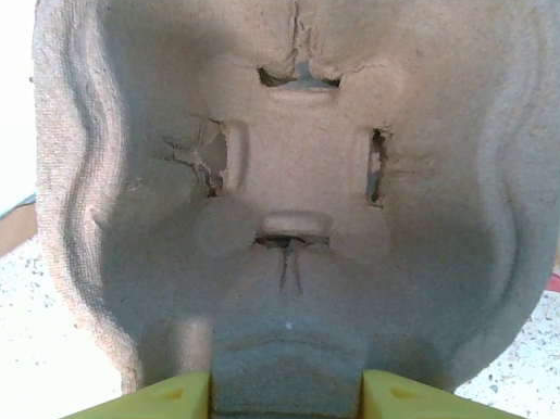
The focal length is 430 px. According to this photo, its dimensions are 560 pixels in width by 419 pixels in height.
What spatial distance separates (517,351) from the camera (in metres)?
0.247

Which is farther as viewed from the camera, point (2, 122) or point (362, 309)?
point (2, 122)

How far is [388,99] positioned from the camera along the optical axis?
4.46 inches

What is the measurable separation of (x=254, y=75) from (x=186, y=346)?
75mm

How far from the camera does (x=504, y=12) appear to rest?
0.278ft

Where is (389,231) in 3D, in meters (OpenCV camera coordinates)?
(0.030, 0.006, 0.116)

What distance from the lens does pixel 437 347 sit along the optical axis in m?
0.088

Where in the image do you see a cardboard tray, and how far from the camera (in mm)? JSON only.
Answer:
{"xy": [299, 131], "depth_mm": 126}

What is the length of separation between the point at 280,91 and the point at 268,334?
70mm

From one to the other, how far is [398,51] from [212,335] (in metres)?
0.079

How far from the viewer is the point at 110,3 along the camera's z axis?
8.8cm

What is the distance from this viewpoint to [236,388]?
84 mm

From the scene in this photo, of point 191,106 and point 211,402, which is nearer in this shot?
point 211,402

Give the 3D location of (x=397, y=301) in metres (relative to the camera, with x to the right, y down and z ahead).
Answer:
(0.027, 0.021, 0.098)

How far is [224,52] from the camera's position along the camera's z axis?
0.377 ft

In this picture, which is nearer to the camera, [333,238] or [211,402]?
[211,402]

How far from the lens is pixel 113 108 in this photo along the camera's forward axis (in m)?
0.089
